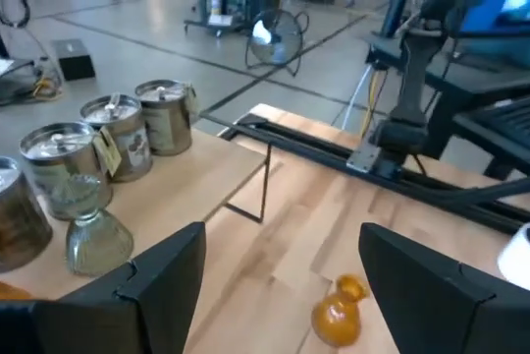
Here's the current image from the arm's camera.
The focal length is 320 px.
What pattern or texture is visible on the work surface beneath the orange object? Wood grain with plank seams
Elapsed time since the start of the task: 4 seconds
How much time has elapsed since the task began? A total of 4 seconds has elapsed since the task began.
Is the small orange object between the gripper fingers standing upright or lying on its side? Standing upright
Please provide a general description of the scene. The view shows a light wooden work surface with a small orange object standing between two dark gripper fingers. On the left, a raised wooden surface holds a row of metal canisters and a translucent vessel with a narrow middle. A dark rail with mechanical equipment runs along the work surface, and a fan stands on the grey floor in the background.
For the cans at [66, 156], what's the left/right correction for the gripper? left: 8.1 in
